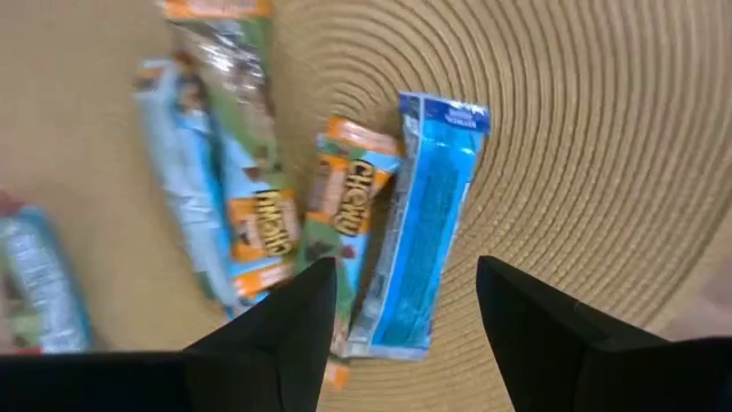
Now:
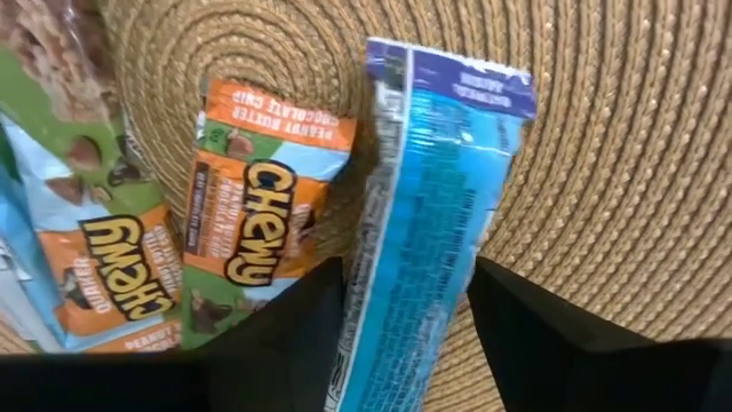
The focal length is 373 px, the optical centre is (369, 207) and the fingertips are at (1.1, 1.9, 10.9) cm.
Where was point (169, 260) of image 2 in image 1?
[293, 220]
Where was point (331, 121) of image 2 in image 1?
[390, 140]
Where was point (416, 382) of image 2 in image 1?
[428, 293]
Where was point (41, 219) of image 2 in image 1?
[234, 190]
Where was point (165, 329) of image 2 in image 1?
[282, 266]
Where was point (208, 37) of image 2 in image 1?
[324, 93]
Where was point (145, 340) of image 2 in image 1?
[270, 273]
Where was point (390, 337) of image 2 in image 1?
[413, 260]
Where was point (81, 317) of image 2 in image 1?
[244, 251]
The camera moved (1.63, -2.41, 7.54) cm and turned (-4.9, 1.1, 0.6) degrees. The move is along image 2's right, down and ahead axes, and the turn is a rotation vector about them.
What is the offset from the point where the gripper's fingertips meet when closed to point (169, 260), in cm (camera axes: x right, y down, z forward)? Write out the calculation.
Same point in image 1: (293, 220)
Lens distortion: small
With the camera's turn undone = (293, 220) rotated by (4.9, -1.1, -0.6) degrees = (285, 189)
Parallax in x = 285 − 169 = 116 px
Pixels from centre = 285 − 369 = -84 px
Depth = (focal length × move right − pixels from centre × move ahead) ÷ parallax = (373 × 1.63 − (-84) × 7.54) ÷ 116 = (607.99 − (-633.36)) ÷ 116 = 1241.35 ÷ 116 = 10.7 cm
Right of the camera = (x − centre x) × depth ÷ focal length = (169 − 369) × 10.7 ÷ 373 = -5.7 cm
Down from the camera = (y − centre y) × depth ÷ focal length = (260 − 207) × 10.7 ÷ 373 = 1.5 cm
From the fingertips = (right, down, depth) − fingertips = (-5.7, 1.5, 10.7) − (1.1, 1.9, 10.9) = (-6.8, -0.4, -0.2) cm
Between the fingers? no
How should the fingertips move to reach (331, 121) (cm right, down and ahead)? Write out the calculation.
Same point in image 1: (390, 140)
Lens distortion: small
With the camera's turn undone = (390, 140) rotated by (4.9, -1.1, -0.6) degrees = (382, 106)
Parallax in x = 382 − 331 = 51 px
Pixels from centre = 382 − 369 = 13 px
Depth = (focal length × move right − pixels from centre × move ahead) ÷ parallax = (373 × 1.63 − 13 × 7.54) ÷ 51 = (607.99 − 98.02) ÷ 51 = 509.97 ÷ 51 = 10.0 cm
Right of the camera = (x − centre x) × depth ÷ focal length = (331 − 369) × 10.0 ÷ 373 = -1.0 cm
Down from the camera = (y − centre y) × depth ÷ focal length = (121 − 207) × 10.0 ÷ 373 = -2.3 cm
From the fingertips = (right, down, depth) − fingertips = (-1.0, -2.3, 10.0) − (1.1, 1.9, 10.9) = (-2.1, -4.2, -0.9) cm
Between the fingers? no
